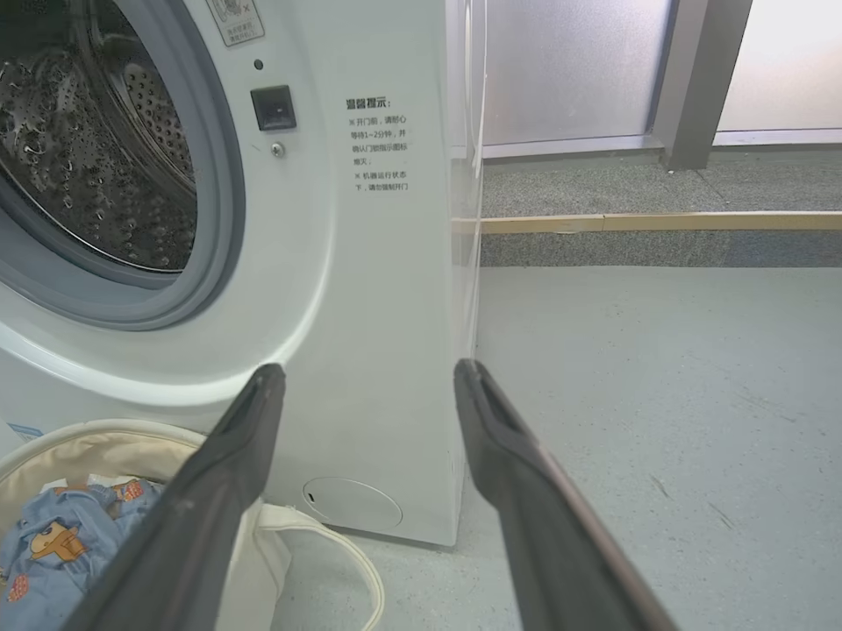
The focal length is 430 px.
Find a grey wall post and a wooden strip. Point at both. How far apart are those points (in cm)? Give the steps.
Grey wall post: pixel (695, 79), depth ~ 88.8 cm
Wooden strip: pixel (687, 223), depth ~ 83.8 cm
Offset across the image ~ 33.1 cm
Depth offset = 88.8 - 83.8 = 5.0 cm
Total distance = sqrt(offset across the image**2 + depth offset**2) = sqrt(33.1**2 + 5.0**2) = 33.5 cm
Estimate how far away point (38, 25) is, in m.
0.446
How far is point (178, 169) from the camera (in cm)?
67.3
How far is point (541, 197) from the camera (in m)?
0.955
